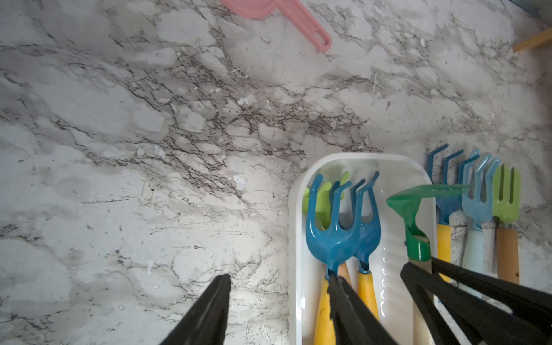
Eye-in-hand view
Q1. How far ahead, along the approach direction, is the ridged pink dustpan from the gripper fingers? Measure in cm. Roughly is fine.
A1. 24

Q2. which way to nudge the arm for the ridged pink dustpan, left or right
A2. right

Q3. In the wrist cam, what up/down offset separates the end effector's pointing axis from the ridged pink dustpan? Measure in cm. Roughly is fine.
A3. up by 13

